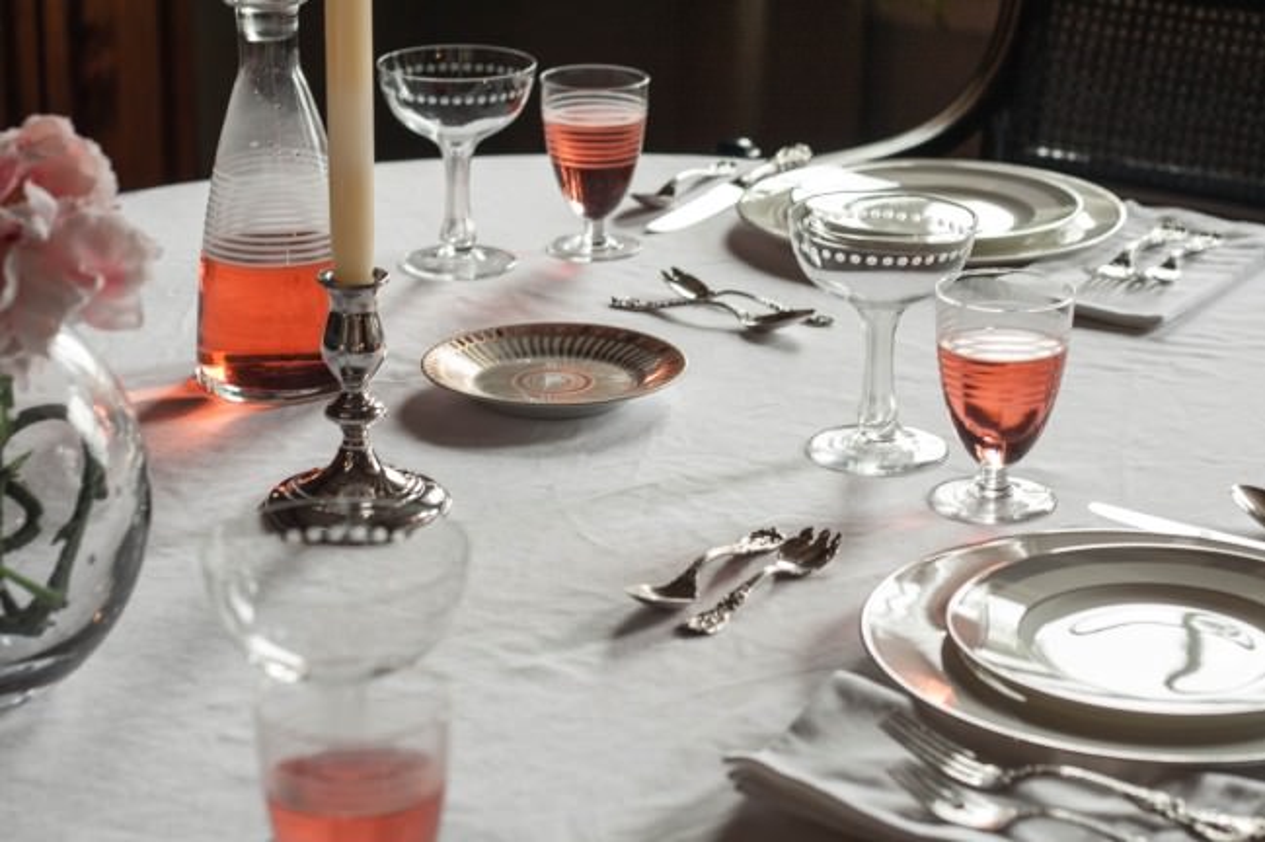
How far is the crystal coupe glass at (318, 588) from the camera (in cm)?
124.6
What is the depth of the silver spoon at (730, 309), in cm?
190.4
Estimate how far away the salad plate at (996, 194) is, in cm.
208.3
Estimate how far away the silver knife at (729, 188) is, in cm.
214.7
